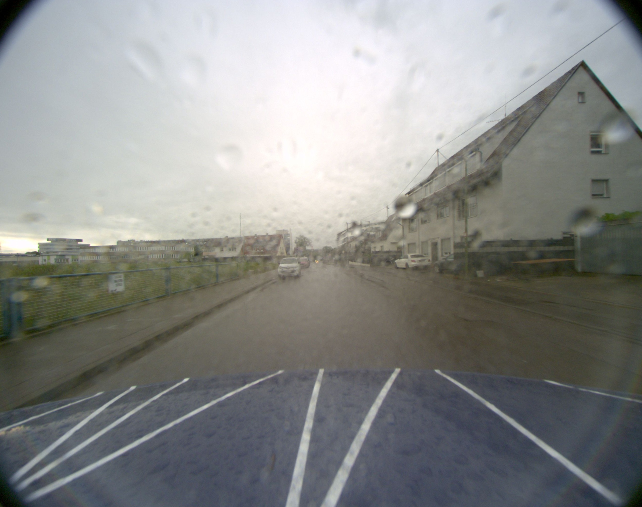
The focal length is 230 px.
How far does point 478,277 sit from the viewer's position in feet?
36.7

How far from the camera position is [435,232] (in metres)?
21.1

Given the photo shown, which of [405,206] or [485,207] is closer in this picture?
[485,207]

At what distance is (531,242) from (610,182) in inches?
318

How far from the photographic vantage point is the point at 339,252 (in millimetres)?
65835

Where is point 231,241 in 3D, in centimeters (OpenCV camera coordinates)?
(-2781, -444, 6910)

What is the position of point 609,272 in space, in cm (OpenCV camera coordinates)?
(1269, 74, 995)

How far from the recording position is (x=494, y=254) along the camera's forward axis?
37.1ft

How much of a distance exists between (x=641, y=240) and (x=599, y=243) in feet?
4.30

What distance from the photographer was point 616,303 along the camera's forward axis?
6.35m

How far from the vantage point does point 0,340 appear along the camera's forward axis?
384cm

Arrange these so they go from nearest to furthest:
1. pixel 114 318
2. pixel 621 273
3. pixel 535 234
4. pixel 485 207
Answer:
pixel 114 318 → pixel 621 273 → pixel 535 234 → pixel 485 207

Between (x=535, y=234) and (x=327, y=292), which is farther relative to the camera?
(x=535, y=234)

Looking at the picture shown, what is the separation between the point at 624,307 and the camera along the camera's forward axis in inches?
235

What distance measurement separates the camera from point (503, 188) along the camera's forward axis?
1341 centimetres

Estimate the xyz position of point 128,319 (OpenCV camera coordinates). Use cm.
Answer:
(-500, 165, 583)

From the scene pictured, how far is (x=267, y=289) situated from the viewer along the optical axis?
38.4 ft

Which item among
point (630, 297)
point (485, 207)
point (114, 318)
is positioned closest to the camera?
point (114, 318)

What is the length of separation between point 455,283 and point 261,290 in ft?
32.4

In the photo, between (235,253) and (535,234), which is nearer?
(535,234)

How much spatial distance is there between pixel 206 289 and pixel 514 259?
1523cm

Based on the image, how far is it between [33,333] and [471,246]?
49.2ft

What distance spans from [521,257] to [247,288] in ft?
45.6
